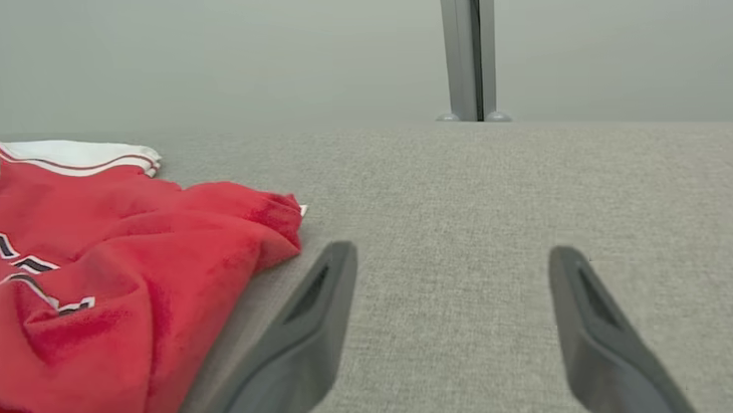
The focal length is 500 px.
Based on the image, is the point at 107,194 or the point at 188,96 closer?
the point at 107,194

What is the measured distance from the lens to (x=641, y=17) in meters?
0.54

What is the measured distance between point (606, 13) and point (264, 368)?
2.009ft

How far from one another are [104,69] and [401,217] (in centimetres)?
72.7

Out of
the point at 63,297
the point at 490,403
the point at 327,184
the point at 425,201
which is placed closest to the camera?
the point at 490,403

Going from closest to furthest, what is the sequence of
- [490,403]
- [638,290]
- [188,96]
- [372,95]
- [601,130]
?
[490,403]
[638,290]
[601,130]
[372,95]
[188,96]

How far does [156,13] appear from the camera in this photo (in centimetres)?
74.4

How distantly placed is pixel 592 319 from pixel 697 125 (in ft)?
1.08

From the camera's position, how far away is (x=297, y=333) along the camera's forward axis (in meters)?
0.08

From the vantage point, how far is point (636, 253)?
213mm

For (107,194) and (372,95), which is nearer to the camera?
(107,194)

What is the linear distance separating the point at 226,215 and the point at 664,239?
8.14 inches

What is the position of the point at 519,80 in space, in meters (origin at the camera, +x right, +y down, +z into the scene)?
(0.199, -0.166, 0.629)

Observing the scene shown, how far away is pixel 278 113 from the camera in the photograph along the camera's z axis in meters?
0.77

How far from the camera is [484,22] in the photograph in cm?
60.4

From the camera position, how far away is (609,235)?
227 mm

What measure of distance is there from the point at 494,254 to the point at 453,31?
46.5 centimetres

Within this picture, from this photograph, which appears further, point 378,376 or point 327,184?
point 327,184

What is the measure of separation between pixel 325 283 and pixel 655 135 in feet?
1.05

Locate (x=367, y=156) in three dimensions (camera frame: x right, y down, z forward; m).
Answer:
(0.001, -0.035, 0.349)

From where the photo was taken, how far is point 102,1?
761 millimetres

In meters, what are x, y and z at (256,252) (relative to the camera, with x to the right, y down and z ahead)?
(-0.046, 0.020, 0.223)

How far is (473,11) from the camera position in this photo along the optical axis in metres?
0.61
